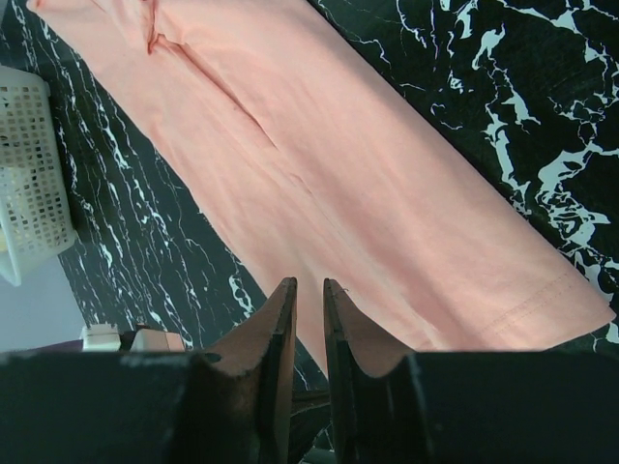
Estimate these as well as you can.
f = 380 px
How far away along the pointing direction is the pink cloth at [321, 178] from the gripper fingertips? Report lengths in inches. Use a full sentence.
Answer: The pink cloth at [321, 178] lies ahead of the gripper tips, along the gripper axis, by 6 inches.
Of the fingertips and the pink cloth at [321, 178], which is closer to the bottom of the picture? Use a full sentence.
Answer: The fingertips are nearer the bottom of the picture than the pink cloth at [321, 178].
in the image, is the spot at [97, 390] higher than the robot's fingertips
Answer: No.
